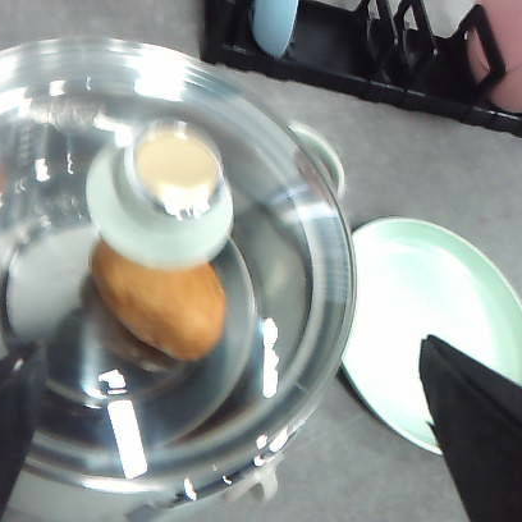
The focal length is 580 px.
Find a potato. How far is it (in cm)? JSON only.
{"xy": [172, 310], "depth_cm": 32.9}
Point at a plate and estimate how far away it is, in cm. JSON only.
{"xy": [425, 282], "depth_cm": 53.9}
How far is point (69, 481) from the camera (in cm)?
23.3
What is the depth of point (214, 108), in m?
0.373
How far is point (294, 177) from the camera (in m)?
0.368
